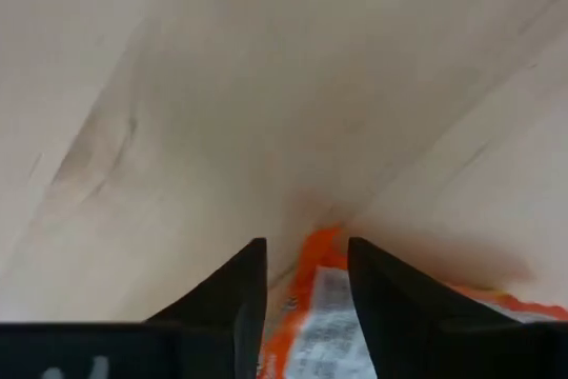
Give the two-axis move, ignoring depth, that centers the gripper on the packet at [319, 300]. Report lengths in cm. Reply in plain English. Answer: Correction is 0.3 centimetres right and 2.3 centimetres down.
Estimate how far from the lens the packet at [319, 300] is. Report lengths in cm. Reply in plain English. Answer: That's 12.2 centimetres.
